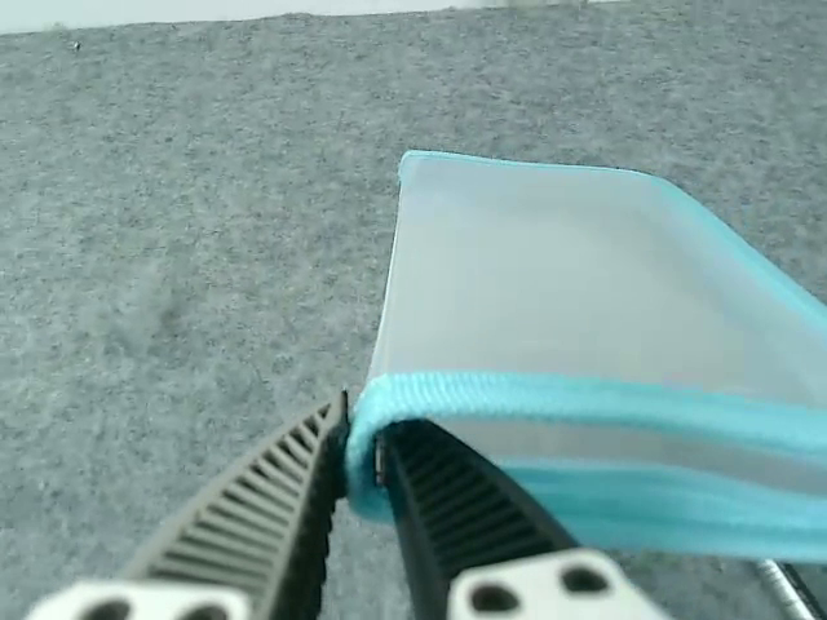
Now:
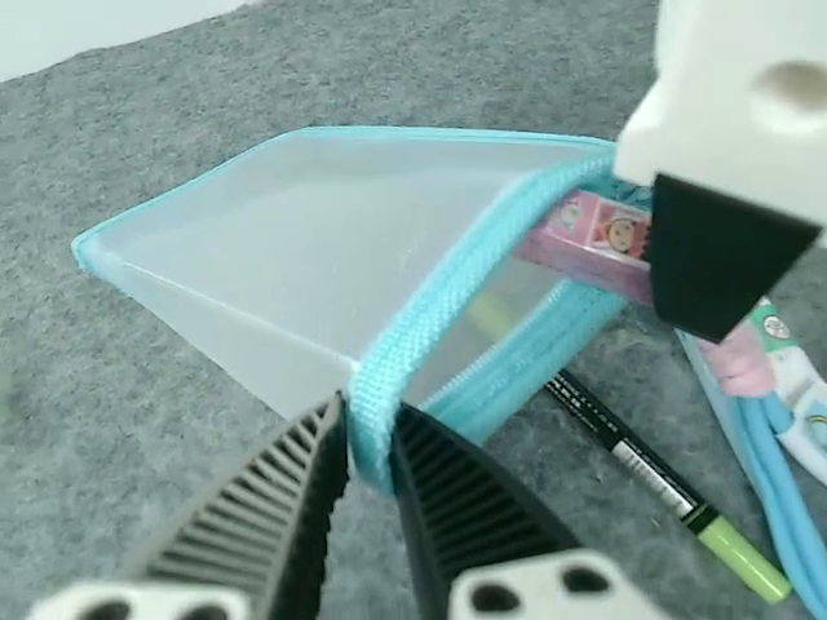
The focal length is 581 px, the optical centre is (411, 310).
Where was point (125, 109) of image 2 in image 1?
[320, 76]
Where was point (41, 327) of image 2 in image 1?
[204, 257]
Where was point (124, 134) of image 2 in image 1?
[314, 100]
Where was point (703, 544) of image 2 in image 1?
out of view
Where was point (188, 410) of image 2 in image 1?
[323, 374]
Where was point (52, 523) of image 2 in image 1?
[179, 440]
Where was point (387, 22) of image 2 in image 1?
[586, 57]
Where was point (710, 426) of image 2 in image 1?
out of view
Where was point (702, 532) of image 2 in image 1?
out of view
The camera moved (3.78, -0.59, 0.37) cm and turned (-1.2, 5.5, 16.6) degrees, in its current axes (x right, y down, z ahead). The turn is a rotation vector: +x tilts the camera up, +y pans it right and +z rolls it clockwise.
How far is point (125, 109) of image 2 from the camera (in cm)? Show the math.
Match in image 1: (320, 76)
Lens distortion: small
Corrected for the turn = (320, 76) rotated by (1.2, -5.5, -16.6) degrees = (194, 101)
Shift in x = 194 - 125 = 69 px
Pixels from centre = 194 - 411 = -217 px
Depth = (focal length · move right - pixels from centre · move ahead) / shift = (581 · 3.78 - (-217) · 0.37) / 69 = (2196.18 - (-80.29)) / 69 = 2276.47 / 69 = 33.0 cm
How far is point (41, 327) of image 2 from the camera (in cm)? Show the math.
Match in image 1: (204, 257)
Lens distortion: small
Corrected for the turn = (204, 257) rotated by (1.2, -5.5, -16.6) degrees = (130, 315)
Shift in x = 130 - 41 = 89 px
Pixels from centre = 130 - 411 = -281 px
Depth = (focal length · move right - pixels from centre · move ahead) / shift = (581 · 3.78 - (-281) · 0.37) / 89 = (2196.18 - (-103.97)) / 89 = 2300.15 / 89 = 25.8 cm
